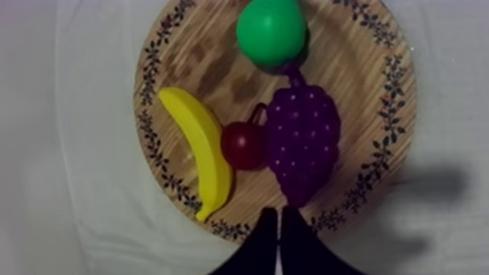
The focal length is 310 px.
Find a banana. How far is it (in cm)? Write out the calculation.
Pixel: (194, 118)
Edges: (183, 90), (219, 208)
Span in the image = √((219 − 183)² + (208 − 90)²) = 123 px
Physical span ≈ 13.5 cm
Depth = focal length × physical span ÷ span in the image = 310 × 13.5 ÷ 123 = 34.0 cm
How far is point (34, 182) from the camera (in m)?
0.417
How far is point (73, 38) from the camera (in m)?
0.425
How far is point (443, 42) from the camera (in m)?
0.256
